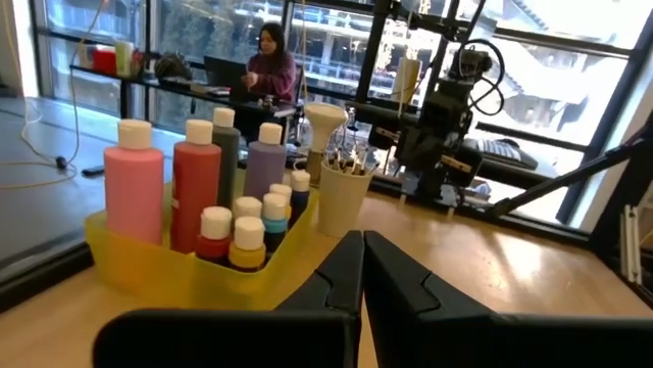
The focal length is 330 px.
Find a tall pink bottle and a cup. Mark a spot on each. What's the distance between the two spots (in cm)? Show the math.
Tall pink bottle: at (133, 159), depth ≈ 29.0 cm
Cup: at (343, 187), depth ≈ 49.1 cm
Difference in the image plane ≈ 19.6 cm
Depth difference = 49.1 - 29.0 = 20.1 cm
Distance = √(difference in the image plane² + depth difference²) = √(19.6² + 20.1²) = 28.1 cm
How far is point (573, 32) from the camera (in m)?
2.842
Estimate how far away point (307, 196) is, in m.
0.473
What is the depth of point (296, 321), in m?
0.035
